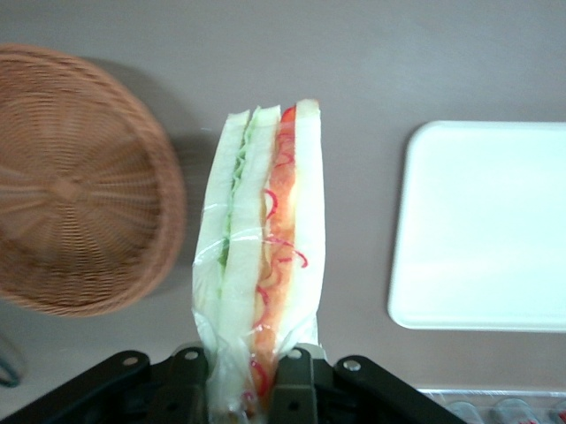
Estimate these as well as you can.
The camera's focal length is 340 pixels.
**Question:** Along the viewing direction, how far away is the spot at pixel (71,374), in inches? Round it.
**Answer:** 20 inches.

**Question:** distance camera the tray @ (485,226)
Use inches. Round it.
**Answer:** 16 inches.

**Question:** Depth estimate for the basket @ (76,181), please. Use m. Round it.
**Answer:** 0.40 meters.

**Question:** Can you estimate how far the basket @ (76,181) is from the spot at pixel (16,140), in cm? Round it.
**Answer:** 7 centimeters.

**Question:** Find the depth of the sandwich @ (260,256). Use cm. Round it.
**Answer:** 12 centimeters.

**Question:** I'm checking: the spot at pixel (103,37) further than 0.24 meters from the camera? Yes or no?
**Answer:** Yes.

